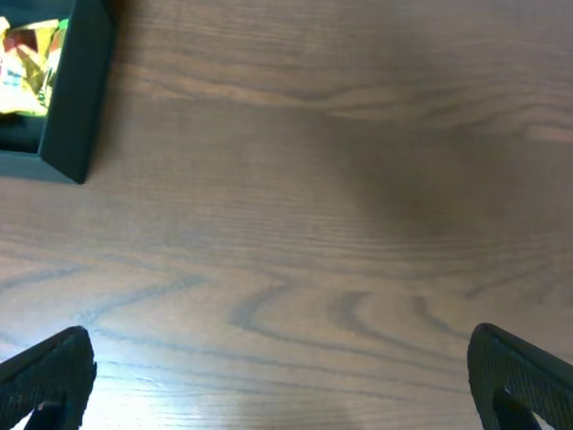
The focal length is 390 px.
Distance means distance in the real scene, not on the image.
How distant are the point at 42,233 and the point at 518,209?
1.565 feet

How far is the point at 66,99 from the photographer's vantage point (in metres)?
0.31

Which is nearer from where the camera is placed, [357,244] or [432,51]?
[357,244]

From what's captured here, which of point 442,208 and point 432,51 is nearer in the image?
point 442,208

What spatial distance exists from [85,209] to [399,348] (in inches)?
12.80

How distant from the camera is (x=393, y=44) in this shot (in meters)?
0.44

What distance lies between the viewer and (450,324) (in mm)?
382

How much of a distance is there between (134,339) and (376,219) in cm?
25.6

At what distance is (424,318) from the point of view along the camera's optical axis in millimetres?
380

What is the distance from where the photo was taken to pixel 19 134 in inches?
14.19

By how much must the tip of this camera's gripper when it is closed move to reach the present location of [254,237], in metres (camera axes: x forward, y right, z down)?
(0.279, -0.027, -0.013)

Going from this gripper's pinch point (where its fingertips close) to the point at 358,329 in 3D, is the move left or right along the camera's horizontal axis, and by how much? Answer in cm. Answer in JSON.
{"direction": "right", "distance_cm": 7.1}

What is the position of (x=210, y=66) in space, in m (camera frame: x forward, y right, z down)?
(0.404, -0.080, -0.157)

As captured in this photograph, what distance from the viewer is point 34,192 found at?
35.6 cm

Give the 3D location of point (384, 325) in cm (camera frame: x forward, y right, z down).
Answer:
(37.3, 9.4, 10.6)

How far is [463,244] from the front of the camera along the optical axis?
1.312 ft

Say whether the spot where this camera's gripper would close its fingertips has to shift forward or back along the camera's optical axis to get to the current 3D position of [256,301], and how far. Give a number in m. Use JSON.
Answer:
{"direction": "forward", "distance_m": 0.267}

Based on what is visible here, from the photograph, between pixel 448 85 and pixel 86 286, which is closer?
pixel 86 286

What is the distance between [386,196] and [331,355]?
16.6 centimetres

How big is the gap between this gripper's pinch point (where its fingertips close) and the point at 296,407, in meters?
0.29

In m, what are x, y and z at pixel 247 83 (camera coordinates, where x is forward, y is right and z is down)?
(0.406, -0.041, -0.139)

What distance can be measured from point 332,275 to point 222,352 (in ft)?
0.41

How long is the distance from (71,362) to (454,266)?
37.7cm

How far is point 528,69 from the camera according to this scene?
1.487 ft

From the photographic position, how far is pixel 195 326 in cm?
35.1

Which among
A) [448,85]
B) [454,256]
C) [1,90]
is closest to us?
[1,90]

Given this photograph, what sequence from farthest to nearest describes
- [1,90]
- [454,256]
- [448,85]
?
1. [448,85]
2. [454,256]
3. [1,90]
